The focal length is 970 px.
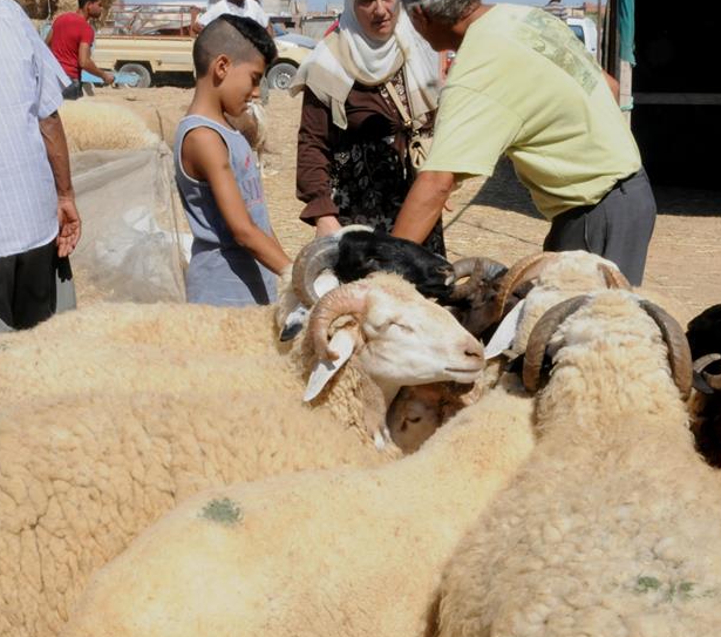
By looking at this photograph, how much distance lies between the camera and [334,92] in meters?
4.46

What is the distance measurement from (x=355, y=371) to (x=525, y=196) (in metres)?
9.68

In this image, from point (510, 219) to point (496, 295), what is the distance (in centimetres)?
785

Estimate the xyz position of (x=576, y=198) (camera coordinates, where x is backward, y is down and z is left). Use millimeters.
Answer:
(-3677, -450, -812)

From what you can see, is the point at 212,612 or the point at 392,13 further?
the point at 392,13

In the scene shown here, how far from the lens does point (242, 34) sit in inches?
154

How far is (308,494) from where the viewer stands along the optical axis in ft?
7.58

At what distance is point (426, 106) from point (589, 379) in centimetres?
236

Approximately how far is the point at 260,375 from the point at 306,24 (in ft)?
117

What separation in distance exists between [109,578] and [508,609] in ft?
2.78

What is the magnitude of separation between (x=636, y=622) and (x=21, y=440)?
1.61 meters

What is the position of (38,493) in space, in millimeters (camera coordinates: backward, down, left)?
(-2408, 435, 802)

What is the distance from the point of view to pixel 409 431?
11.0 ft

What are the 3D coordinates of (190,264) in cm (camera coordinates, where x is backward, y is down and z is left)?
(-428, -24, 75)

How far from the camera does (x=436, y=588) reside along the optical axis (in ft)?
7.29

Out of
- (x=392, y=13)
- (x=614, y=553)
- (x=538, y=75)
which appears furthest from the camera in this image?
(x=392, y=13)

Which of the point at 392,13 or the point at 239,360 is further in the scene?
the point at 392,13

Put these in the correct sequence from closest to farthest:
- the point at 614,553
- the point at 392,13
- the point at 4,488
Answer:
1. the point at 614,553
2. the point at 4,488
3. the point at 392,13

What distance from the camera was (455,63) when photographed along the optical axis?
3.31 m

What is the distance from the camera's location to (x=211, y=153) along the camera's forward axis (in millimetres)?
3744

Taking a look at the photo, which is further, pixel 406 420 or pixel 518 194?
pixel 518 194

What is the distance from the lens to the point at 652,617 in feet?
5.54

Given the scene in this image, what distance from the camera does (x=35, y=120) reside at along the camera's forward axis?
3881 millimetres
